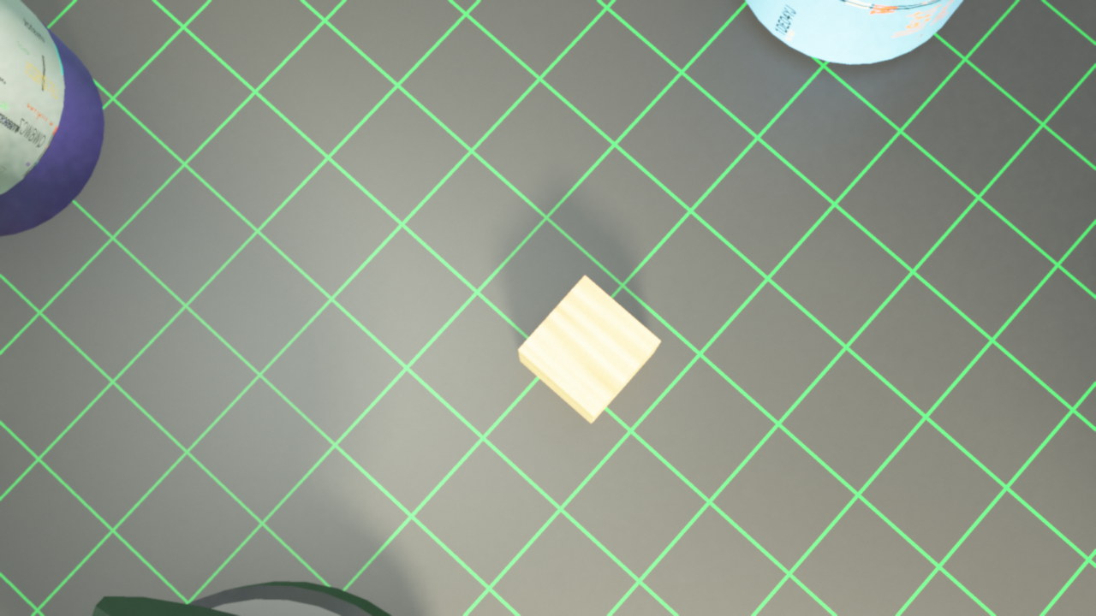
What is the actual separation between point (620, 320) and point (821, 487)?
0.299 ft

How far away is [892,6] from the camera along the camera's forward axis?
420 millimetres

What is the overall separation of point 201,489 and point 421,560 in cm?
7.7

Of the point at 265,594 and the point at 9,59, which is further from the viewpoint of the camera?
the point at 265,594

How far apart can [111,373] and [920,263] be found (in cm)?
27.7

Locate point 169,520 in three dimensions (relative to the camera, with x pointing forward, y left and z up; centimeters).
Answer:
(45.6, 12.5, -7.1)

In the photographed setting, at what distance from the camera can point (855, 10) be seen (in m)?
0.427

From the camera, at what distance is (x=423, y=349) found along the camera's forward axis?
46.5cm

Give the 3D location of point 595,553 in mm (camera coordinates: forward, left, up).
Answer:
(455, -16, -81)

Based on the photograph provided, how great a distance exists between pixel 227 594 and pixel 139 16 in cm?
20.5

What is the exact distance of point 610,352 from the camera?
0.433 meters

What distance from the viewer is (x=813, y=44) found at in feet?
1.520

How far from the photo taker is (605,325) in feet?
1.424

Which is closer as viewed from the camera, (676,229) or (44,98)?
(44,98)

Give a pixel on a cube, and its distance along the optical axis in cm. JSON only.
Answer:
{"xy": [587, 349], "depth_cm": 43.3}

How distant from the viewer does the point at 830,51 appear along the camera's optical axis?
46.5 cm

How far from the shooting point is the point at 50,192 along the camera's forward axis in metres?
0.454

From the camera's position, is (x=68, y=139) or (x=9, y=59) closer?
(x=9, y=59)
